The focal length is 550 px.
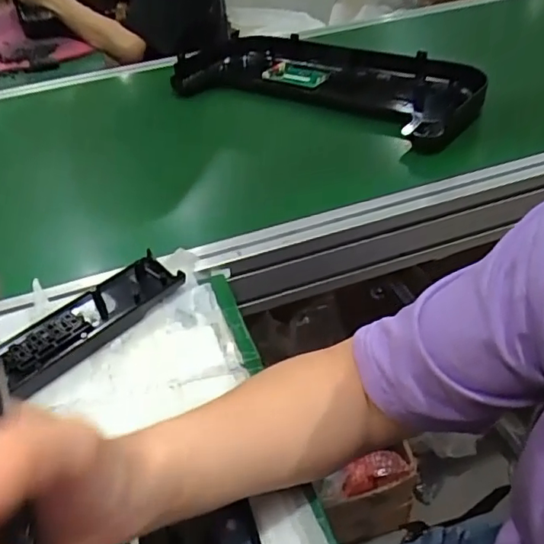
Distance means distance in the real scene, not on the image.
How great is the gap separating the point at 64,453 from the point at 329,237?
17.55 inches

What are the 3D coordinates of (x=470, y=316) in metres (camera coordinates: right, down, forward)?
(0.112, 0.025, 0.311)

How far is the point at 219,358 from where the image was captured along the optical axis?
1.507 ft

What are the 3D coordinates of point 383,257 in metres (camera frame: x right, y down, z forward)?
(0.126, -0.016, 0.622)

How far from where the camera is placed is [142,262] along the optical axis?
54.4 centimetres

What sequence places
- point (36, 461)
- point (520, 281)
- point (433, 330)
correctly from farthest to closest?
point (433, 330) > point (520, 281) > point (36, 461)

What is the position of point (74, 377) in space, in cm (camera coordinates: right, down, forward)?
(-16.0, 8.5, 44.6)

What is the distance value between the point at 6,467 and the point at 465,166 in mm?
694

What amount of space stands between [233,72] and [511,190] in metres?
0.533

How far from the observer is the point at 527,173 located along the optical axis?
0.621 metres

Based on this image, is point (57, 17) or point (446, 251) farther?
point (57, 17)

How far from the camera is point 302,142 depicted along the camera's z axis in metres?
0.940

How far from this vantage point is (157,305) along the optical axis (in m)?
0.502

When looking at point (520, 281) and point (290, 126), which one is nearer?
point (520, 281)

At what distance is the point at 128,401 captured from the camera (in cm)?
42.7

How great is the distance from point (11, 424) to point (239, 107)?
32.33 inches

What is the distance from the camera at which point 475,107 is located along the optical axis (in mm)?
702

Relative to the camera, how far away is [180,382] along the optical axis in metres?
0.437

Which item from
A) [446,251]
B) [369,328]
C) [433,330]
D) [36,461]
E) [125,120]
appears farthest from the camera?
[125,120]

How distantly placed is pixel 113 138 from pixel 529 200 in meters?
0.772

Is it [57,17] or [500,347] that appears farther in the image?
[57,17]

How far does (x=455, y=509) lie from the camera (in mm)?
1111

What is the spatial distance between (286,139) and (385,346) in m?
0.651
